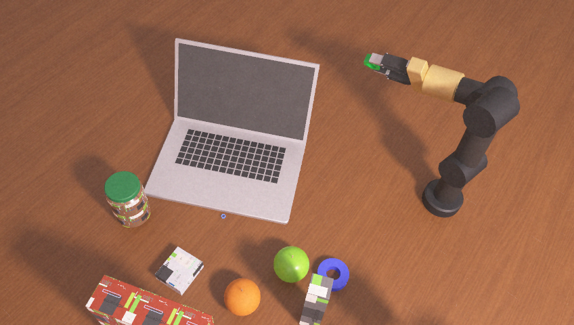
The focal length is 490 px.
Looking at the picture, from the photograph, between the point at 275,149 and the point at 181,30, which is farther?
the point at 181,30

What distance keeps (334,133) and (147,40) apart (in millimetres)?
643

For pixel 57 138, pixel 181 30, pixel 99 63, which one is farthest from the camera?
pixel 181 30

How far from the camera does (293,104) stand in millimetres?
1247

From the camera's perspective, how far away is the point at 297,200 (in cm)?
121.6

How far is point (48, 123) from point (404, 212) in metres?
0.95

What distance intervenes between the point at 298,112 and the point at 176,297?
0.53 m

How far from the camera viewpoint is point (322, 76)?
4.783 feet

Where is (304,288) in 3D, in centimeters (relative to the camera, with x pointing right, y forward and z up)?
(3.8, 109.1, -27.9)

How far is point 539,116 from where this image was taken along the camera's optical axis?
4.647 ft

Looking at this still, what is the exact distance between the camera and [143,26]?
1538 mm

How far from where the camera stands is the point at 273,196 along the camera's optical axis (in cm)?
120.6

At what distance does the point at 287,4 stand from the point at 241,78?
0.52 metres

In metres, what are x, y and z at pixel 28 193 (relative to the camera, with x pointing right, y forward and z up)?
(-0.622, 1.187, -0.076)

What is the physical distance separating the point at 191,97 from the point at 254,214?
35.7cm

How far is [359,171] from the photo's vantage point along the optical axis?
1.27 m

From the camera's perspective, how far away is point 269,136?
51.40 inches

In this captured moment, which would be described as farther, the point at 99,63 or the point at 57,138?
the point at 99,63

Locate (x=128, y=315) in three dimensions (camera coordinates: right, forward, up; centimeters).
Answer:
(-25.1, 78.1, -24.2)

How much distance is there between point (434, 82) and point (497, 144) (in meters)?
0.40

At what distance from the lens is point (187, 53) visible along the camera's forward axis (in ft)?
4.01

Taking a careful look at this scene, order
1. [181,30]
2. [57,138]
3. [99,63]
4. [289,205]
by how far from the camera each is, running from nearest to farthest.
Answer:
1. [289,205]
2. [57,138]
3. [99,63]
4. [181,30]

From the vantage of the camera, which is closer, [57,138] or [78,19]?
[57,138]
